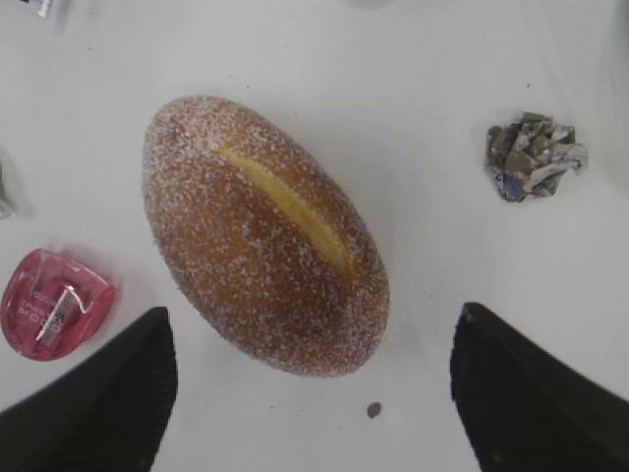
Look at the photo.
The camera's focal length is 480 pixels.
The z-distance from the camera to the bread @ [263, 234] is 14.2 centimeters.
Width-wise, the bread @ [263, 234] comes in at 5.8 centimeters.
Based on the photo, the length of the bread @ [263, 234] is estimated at 11.3 centimeters.
